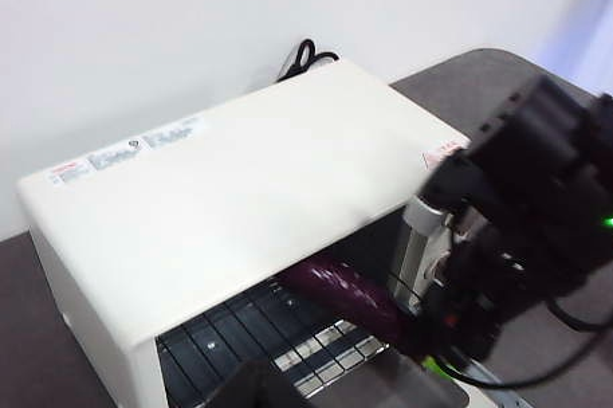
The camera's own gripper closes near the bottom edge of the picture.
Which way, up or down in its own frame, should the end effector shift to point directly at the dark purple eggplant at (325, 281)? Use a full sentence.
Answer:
To aim directly at the dark purple eggplant at (325, 281), the end effector must shift, in its own frame, down.
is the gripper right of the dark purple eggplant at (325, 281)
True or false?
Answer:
false
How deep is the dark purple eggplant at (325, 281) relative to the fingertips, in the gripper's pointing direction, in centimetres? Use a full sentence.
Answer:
Measured along the approach axis, the fingertips are short of the dark purple eggplant at (325, 281) by 34.3 centimetres.
